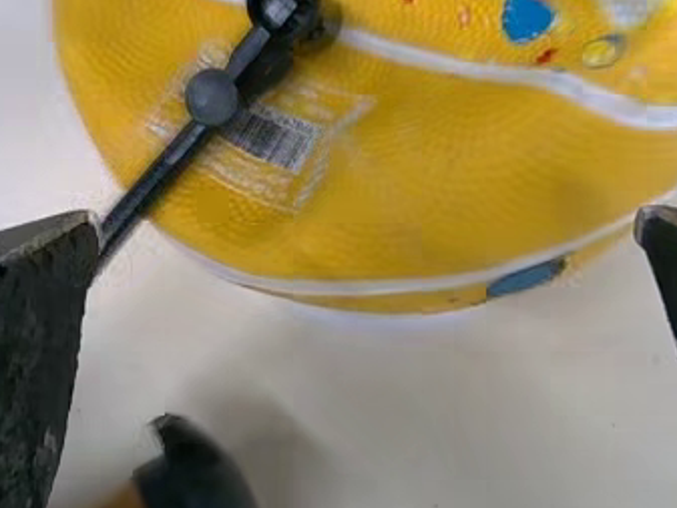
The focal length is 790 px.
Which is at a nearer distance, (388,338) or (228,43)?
(228,43)

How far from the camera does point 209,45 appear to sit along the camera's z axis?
174 millimetres

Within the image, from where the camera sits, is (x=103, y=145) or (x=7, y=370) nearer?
(x=7, y=370)

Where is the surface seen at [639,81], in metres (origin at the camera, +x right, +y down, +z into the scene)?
(0.050, -0.029, 0.130)

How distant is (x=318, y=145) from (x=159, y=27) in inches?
1.95

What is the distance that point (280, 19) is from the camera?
0.15 metres

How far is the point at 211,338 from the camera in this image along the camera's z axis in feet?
0.74

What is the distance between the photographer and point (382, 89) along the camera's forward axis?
15.9cm

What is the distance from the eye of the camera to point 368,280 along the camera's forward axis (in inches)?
6.28

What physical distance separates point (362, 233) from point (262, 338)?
0.255ft

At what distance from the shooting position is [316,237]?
0.16 metres

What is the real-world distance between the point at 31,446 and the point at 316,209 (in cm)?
9.3

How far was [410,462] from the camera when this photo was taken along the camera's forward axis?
20.6 centimetres

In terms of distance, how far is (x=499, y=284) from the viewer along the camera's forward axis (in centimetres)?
16.1

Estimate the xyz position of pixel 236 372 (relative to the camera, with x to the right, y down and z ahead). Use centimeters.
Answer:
(-2.9, 3.2, 21.9)

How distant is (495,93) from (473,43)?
0.01 m

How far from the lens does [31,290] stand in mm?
78

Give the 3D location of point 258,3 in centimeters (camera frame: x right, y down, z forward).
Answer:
(-1.6, -5.0, 15.2)

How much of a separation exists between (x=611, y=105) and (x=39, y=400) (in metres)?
0.10

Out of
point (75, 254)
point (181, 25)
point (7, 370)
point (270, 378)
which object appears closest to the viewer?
point (7, 370)

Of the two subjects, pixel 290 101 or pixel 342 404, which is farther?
pixel 342 404

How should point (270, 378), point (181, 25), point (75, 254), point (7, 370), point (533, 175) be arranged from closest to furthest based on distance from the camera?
point (7, 370) < point (75, 254) < point (533, 175) < point (181, 25) < point (270, 378)

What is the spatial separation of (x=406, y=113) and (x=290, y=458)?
0.10 m
